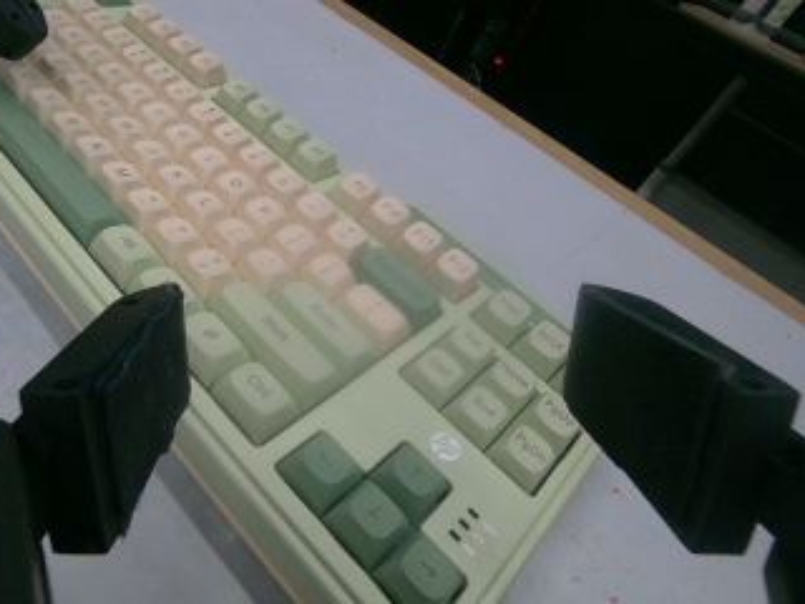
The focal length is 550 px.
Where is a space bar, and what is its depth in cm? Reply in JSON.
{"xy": [81, 205], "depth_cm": 19.3}
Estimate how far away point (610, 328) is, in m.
0.088
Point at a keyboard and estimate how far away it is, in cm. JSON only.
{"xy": [383, 446], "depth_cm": 16.7}
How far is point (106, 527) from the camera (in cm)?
6.9
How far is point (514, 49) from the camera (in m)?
1.854
